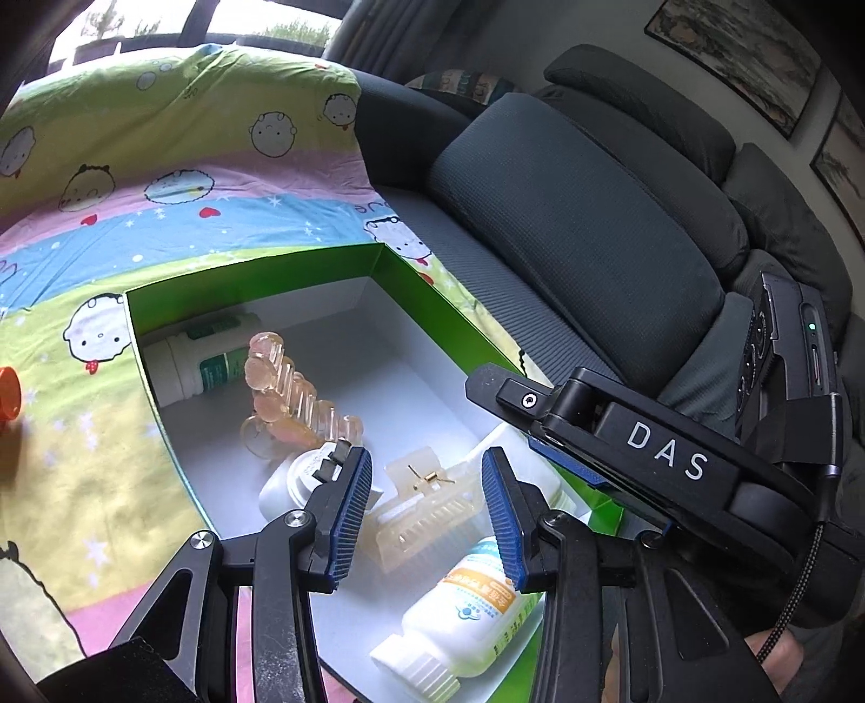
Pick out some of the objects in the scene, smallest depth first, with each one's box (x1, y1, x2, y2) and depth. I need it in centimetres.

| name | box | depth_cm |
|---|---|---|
| white pill bottle | [370, 537, 541, 703] | 10.6 |
| white pill bottle | [142, 313, 261, 407] | 15.8 |
| green cardboard box | [127, 243, 622, 703] | 28.3 |
| gray sofa cushion | [378, 188, 618, 384] | 48.4 |
| dark gray sofa | [356, 45, 865, 703] | 52.5 |
| gray sofa cushion | [428, 94, 723, 396] | 54.7 |
| gray sofa cushion | [353, 71, 470, 189] | 55.3 |

